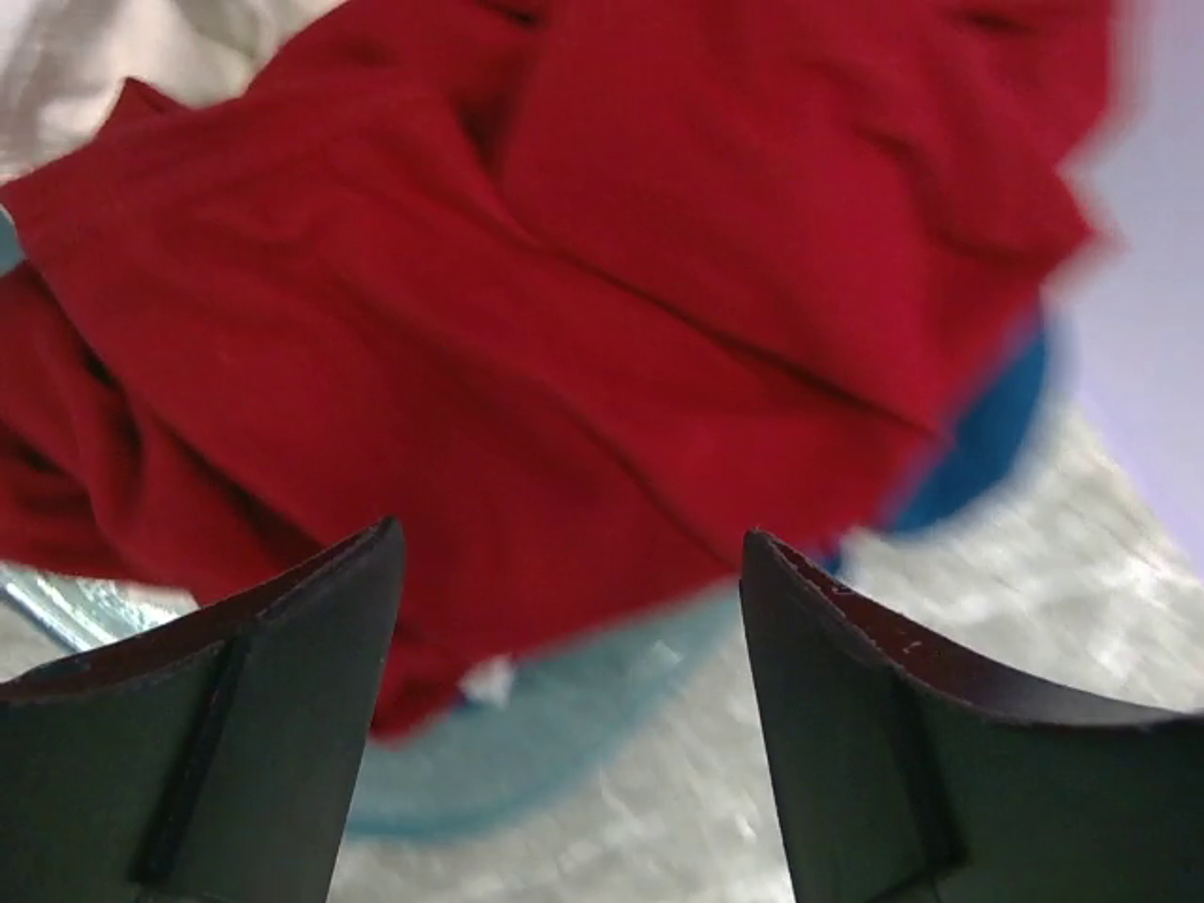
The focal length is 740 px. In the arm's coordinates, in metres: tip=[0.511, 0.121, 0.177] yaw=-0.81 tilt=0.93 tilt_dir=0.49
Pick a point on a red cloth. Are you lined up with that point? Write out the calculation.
Red cloth: pixel (591, 290)
Where the gripper would land if lowered vertically: (515, 521)
Error right in the picture ≈ 0.019 m
Error up in the picture ≈ 0.063 m
Picture right, in the arm's axes = (cos(yaw), sin(yaw)) = (cos(-0.81), sin(-0.81)) = (0.689, -0.724)
Picture up, in the arm's axes = (-sin(yaw), cos(yaw)) = (0.724, 0.689)
Move = error right × picture right + error up × picture up = 0.019 × (0.689, -0.724) + 0.063 × (0.724, 0.689) = (0.059, 0.030) m
Target = tip + move = (0.511, 0.121) + (0.059, 0.030) = (0.570, 0.151) m
Length of the move = √(0.059² + 0.030²) = 0.066 m
Lined up (within 0.02 m)? 0.066 ≥ 0.02, so no
